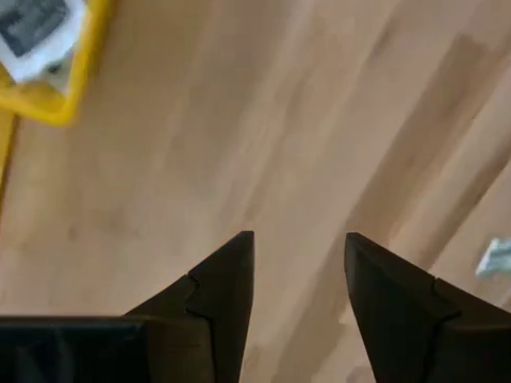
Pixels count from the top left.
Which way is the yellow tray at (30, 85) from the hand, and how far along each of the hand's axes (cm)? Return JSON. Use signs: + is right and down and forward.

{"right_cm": -12.6, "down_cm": -4.9, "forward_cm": 7.5}

